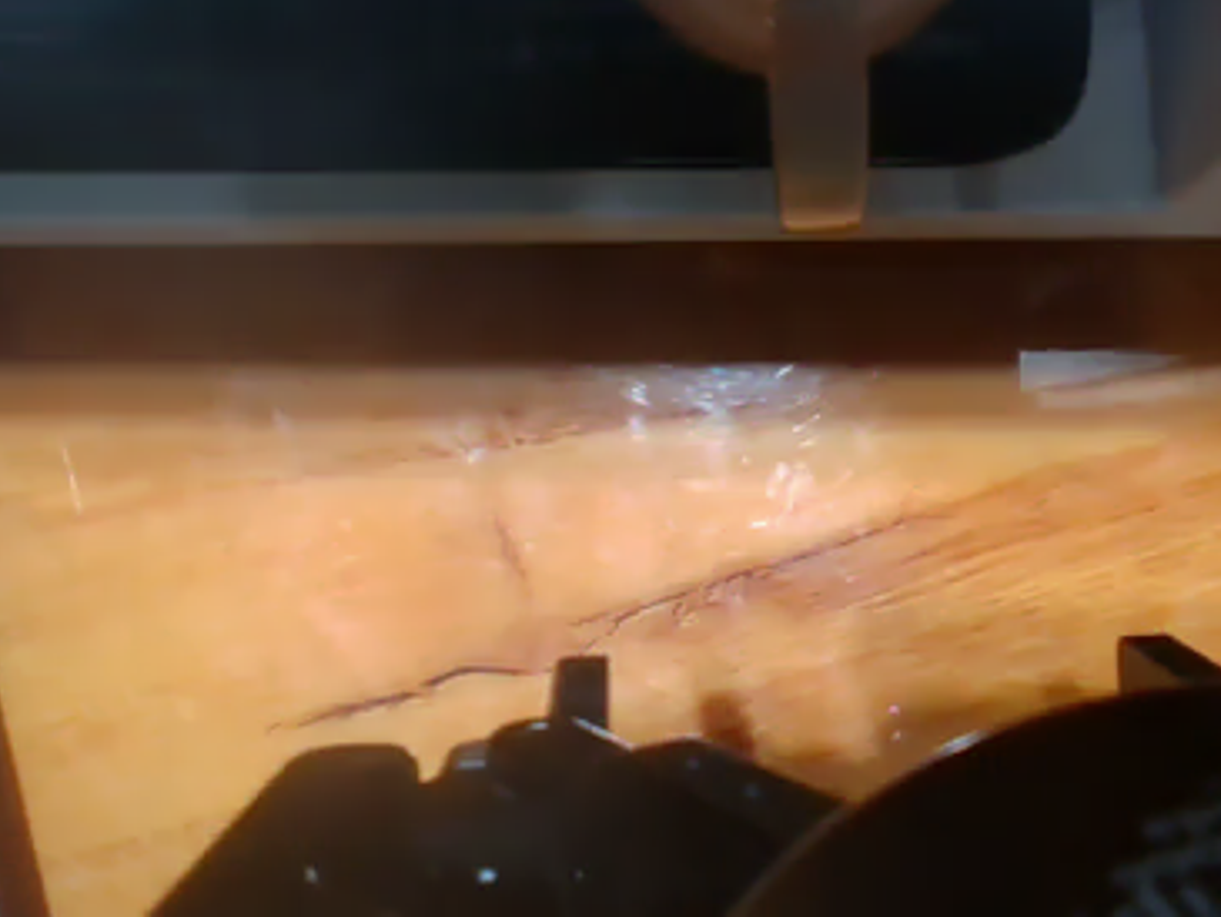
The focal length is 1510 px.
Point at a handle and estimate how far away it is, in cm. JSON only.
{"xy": [821, 51], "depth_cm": 23.6}
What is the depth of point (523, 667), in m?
0.370
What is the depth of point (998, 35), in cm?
31.3
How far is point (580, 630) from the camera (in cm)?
37.0
